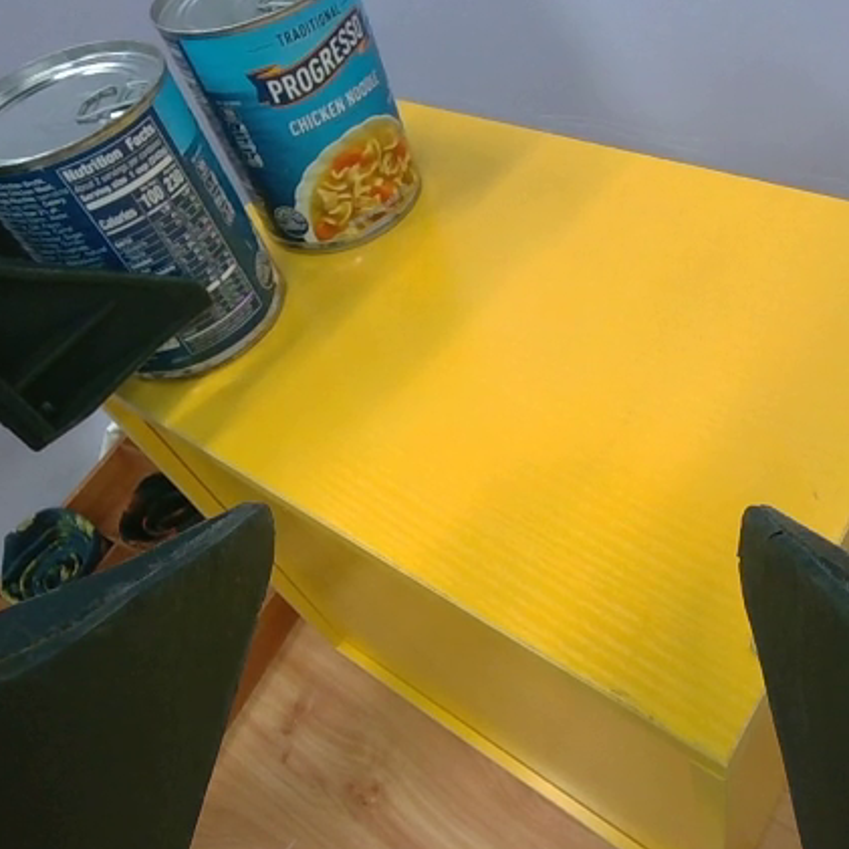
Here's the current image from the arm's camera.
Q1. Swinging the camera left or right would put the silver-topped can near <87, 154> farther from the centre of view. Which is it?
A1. Right

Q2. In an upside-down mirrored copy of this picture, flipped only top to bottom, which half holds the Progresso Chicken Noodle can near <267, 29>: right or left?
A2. Left

